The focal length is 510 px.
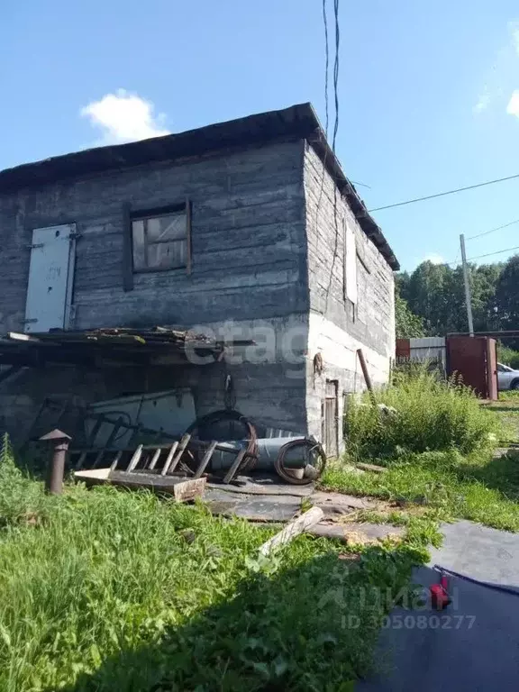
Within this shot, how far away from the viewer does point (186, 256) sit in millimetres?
8211

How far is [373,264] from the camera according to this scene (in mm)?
12672

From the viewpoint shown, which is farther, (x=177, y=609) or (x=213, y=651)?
(x=177, y=609)

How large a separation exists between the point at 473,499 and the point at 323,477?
6.36ft

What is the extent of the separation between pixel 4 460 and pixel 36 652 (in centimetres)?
348

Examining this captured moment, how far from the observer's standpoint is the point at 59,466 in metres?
4.97

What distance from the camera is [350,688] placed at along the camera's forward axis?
2.37 metres

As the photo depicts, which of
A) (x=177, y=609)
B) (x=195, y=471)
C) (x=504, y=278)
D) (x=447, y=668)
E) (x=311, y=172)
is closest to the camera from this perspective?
(x=447, y=668)

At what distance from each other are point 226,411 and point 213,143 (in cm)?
421

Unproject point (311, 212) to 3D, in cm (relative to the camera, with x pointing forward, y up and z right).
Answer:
(779, 204, 79)

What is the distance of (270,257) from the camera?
7.70 meters

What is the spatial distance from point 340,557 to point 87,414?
5.14 m

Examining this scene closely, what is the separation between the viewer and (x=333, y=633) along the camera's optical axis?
107 inches

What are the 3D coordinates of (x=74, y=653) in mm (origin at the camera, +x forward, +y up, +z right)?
(2729, -1648, -991)

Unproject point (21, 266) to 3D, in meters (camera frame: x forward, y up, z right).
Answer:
(9.61, 1.50, -4.49)

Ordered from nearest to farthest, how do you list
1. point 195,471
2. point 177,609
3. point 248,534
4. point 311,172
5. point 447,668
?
1. point 447,668
2. point 177,609
3. point 248,534
4. point 195,471
5. point 311,172

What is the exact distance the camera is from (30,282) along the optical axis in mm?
9391

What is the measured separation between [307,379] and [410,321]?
77.9 feet

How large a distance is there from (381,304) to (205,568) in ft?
35.7

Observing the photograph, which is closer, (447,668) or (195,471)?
(447,668)

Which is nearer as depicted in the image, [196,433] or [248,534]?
[248,534]

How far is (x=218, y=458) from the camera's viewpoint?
6.80 metres

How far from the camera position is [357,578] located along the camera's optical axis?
3656 millimetres
